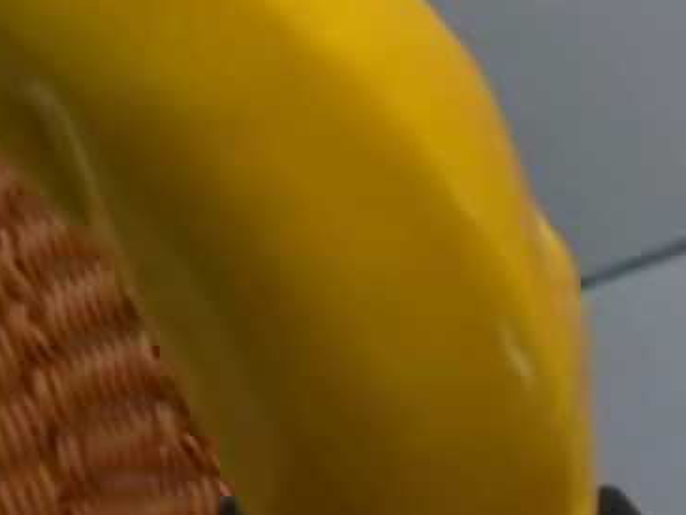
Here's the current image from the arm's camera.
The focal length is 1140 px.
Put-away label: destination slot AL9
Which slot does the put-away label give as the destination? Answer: Slot AL9
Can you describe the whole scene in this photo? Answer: A smooth, glossy yellow object fills most of the view, seen from very close up. On the left is a reddish-brown surface with a woven, ridged texture. On the right is a plain grey surface crossed by a dark line, and small dark shapes show at the bottom edge.
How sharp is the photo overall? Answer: It is rather blurry and soft, especially in the close-up foreground.
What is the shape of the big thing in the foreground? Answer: It is thick and curved, with rounded sides.
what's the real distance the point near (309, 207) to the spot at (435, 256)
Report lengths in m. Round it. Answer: 0.01 m.
